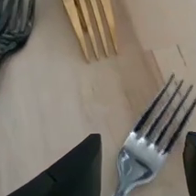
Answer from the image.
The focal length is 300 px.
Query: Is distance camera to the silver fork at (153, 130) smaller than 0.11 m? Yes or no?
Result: No.
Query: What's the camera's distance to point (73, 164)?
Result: Around 7.9 cm.
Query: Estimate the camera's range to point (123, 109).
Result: Around 15.5 cm.
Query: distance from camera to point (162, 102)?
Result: Around 15.7 cm.
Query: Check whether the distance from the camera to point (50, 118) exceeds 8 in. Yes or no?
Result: No.
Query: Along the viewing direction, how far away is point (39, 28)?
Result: Around 17.3 cm.
